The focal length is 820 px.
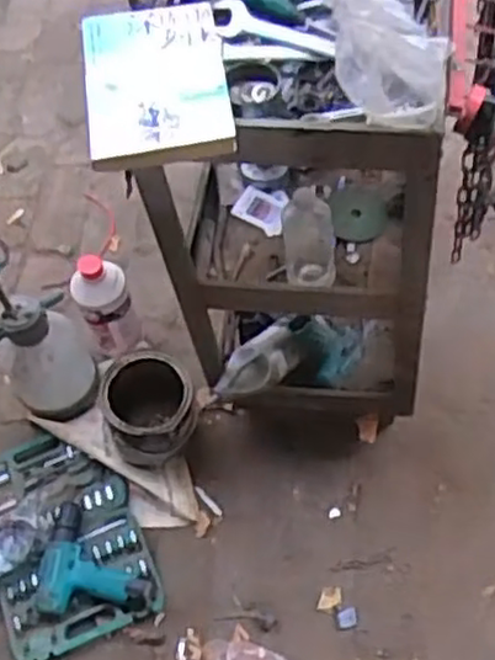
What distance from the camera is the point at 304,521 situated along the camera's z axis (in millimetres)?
1359

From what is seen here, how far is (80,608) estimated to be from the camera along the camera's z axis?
1.305 m

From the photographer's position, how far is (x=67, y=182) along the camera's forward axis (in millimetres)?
1710

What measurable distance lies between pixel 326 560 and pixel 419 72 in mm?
807

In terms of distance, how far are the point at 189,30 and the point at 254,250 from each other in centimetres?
36.8

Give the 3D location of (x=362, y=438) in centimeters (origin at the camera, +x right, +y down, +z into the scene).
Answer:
(19.6, 18.6, 138.2)

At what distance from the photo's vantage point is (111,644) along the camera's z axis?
4.266ft

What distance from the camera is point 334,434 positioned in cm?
140.4

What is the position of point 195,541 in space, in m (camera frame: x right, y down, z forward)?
(-0.086, 0.351, 1.368)

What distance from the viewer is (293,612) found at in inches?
50.95

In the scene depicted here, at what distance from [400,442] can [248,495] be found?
27.9 centimetres

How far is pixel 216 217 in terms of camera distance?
1.233 meters

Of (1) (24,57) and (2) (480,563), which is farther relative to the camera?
(1) (24,57)

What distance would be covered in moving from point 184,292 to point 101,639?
1.933 feet

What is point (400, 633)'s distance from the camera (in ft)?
4.173

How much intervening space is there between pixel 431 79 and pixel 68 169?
1.035 metres

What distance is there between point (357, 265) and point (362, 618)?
56.5 cm

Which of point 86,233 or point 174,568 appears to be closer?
point 174,568

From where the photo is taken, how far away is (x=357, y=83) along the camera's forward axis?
0.830 metres

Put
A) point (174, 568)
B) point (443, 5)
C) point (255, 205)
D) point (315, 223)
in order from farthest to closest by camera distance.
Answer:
1. point (174, 568)
2. point (255, 205)
3. point (315, 223)
4. point (443, 5)

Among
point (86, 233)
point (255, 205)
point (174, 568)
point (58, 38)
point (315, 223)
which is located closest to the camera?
point (315, 223)

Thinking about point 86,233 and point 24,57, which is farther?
point 24,57

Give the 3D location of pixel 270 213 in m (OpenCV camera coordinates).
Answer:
(0.034, -0.168, 1.195)
